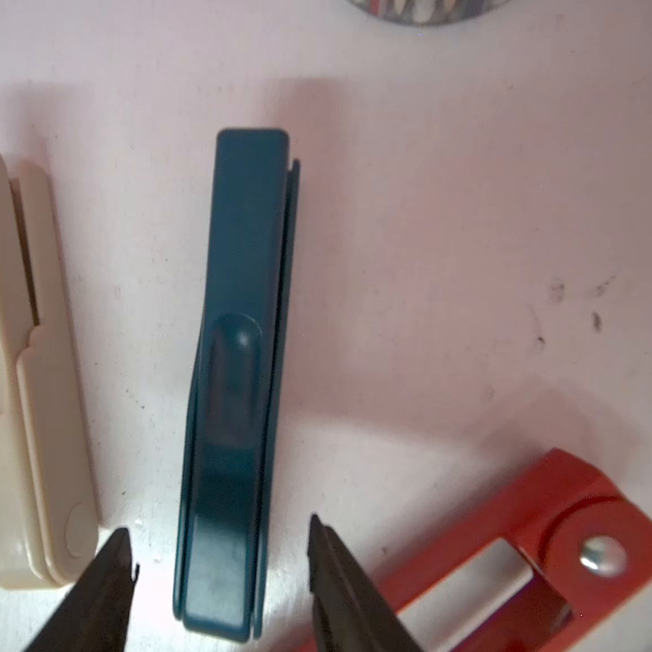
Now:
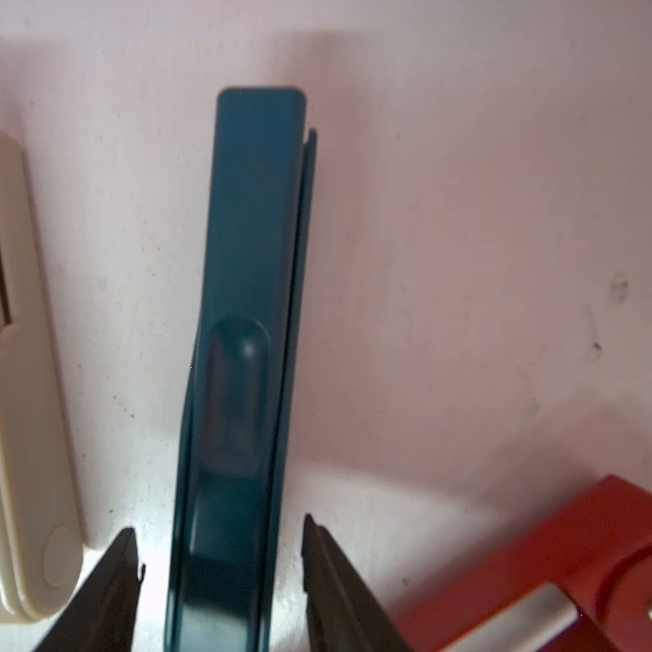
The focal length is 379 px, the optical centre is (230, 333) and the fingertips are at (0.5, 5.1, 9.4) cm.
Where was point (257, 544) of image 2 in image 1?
[253, 509]
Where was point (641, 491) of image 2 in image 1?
[579, 461]
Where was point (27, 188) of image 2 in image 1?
[52, 209]
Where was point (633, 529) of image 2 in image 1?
[567, 488]
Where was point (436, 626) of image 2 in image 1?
[410, 585]
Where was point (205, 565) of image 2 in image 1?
[208, 527]
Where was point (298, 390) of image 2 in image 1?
[287, 380]
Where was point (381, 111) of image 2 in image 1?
[354, 143]
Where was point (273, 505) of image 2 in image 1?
[266, 475]
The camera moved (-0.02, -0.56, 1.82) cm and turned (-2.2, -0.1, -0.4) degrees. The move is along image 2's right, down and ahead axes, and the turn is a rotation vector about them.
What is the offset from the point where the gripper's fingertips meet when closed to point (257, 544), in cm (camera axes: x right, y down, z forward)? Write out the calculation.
Same point in image 1: (253, 509)
Lens distortion: small
With the camera's turn undone = (253, 509) rotated by (2.2, 0.1, 0.4) degrees = (252, 492)
Parallax in y = 492 − 544 = -52 px
Pixels from centre = 492 − 333 = 159 px
Depth = (focal length × move down − pixels from centre × move ahead) / parallax = (379 × (-0.56) − 159 × 1.82) / (-52) = (-212.24 − 289.38) / (-52) = -501.62 / (-52) = 9.6 cm
Right of the camera ≈ 0.7 cm
Down from the camera ≈ 5.0 cm
Offset = (right, down, depth) − fingertips = (0.7, 5.0, 9.6) − (0.5, 5.1, 9.4) = (0.2, -0.1, 0.2) cm
Between the fingers? yes
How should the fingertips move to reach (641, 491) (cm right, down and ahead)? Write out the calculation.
Same point in image 1: (579, 461)
Lens distortion: small
With the camera's turn undone = (579, 461) rotated by (2.2, 0.1, 0.4) degrees = (575, 448)
Parallax in x = 575 − 641 = -66 px
Pixels from centre = 575 − 230 = 345 px
Depth = (focal length × move right − pixels from centre × move ahead) / parallax = (379 × (-0.02) − 345 × 1.82) / (-66) = (-7.58 − 627.9) / (-66) = -635.48 / (-66) = 9.6 cm
Right of the camera ≈ 10.5 cm
Down from the camera ≈ 3.8 cm
Offset = (right, down, depth) − fingertips = (10.5, 3.8, 9.6) − (0.5, 5.1, 9.4) = (10.0, -1.3, 0.2) cm
Between the fingers? no
